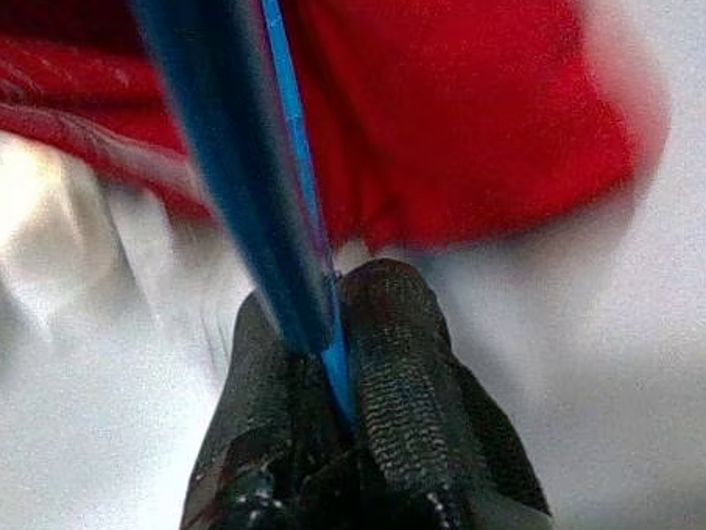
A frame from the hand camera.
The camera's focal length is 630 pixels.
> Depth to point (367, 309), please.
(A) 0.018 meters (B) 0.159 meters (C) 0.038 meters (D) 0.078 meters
D
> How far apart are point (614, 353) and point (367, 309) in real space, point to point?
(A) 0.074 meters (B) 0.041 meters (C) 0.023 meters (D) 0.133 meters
D
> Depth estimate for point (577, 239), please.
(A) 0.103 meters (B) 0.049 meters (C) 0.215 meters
C
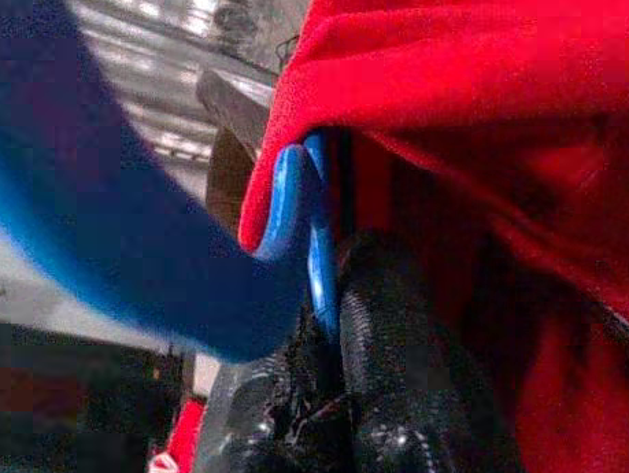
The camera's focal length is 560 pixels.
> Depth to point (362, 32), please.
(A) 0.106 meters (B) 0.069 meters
A
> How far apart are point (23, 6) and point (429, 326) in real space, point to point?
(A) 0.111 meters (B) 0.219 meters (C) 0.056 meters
C
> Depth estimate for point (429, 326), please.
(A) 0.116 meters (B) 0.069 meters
B
